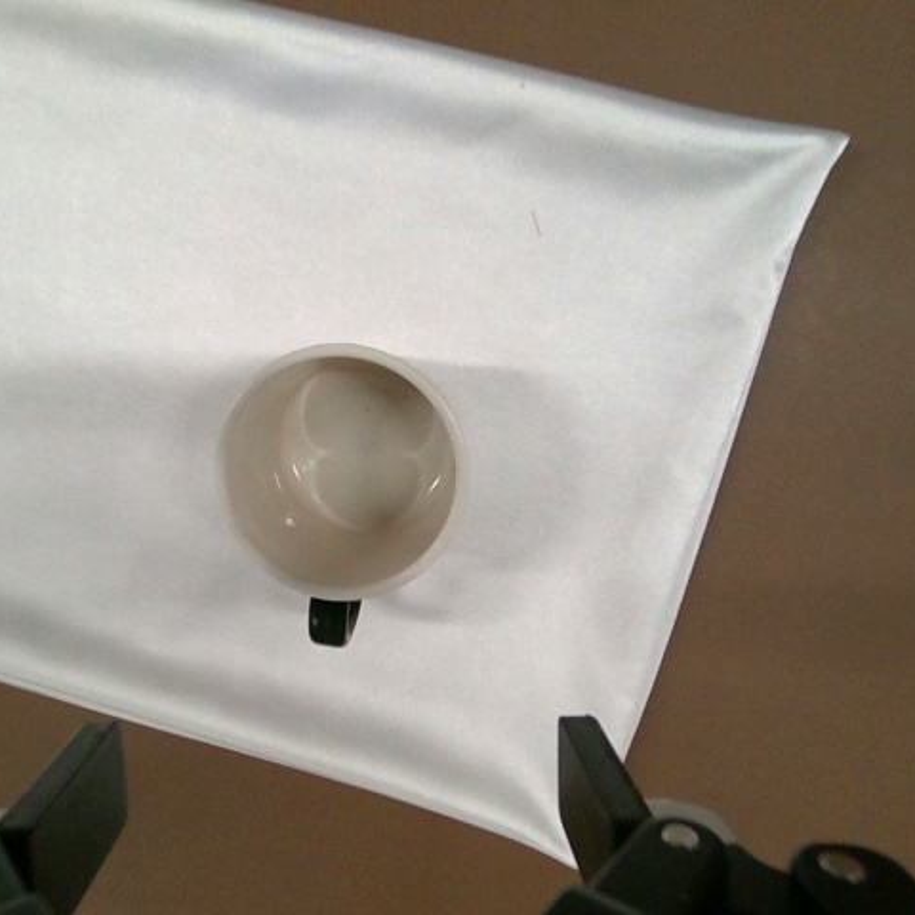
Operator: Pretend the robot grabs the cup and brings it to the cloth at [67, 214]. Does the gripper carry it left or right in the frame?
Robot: Left.
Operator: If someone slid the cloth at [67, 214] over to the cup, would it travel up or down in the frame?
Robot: Down.
